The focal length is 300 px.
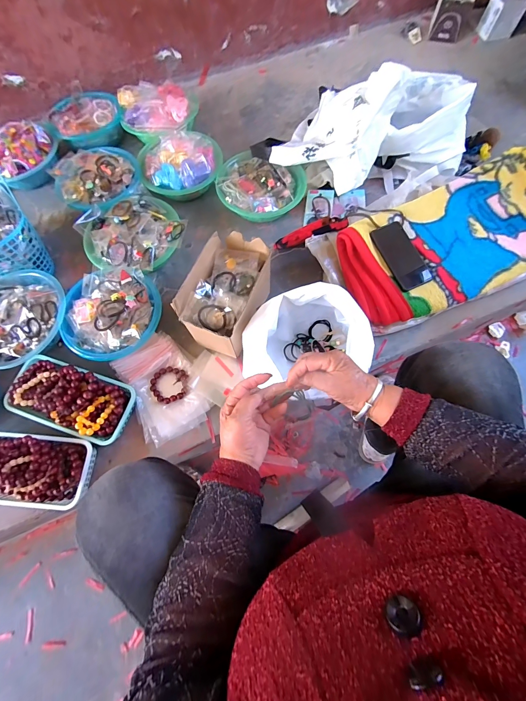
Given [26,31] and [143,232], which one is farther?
[26,31]

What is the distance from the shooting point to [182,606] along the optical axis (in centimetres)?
29.2

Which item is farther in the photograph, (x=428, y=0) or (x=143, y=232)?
(x=428, y=0)

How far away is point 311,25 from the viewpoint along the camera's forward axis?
107.5 cm

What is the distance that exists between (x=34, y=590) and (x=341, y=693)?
2.970 ft

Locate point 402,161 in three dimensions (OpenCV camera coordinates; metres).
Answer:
(0.397, -0.539, 0.845)

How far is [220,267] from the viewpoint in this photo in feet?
2.052

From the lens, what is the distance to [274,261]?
0.759 metres

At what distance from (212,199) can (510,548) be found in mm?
940

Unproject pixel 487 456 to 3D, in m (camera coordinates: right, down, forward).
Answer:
(0.242, 0.114, 0.319)

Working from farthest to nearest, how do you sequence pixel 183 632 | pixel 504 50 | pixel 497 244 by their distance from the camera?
pixel 504 50 > pixel 497 244 > pixel 183 632

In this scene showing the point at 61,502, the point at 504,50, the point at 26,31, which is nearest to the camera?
the point at 61,502

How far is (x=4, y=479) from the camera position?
0.534 m

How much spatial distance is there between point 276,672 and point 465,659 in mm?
120

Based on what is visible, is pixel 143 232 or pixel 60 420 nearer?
pixel 60 420

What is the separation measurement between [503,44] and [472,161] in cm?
82.2

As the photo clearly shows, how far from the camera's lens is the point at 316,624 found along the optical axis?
0.702ft

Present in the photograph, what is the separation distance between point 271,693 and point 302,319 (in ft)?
1.977

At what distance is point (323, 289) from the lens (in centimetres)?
57.6

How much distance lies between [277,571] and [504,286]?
2.741 ft

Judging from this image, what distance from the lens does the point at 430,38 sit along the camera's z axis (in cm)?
115.6

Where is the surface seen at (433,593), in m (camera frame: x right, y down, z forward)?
(0.119, 0.170, 0.207)

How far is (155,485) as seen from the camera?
38.9cm
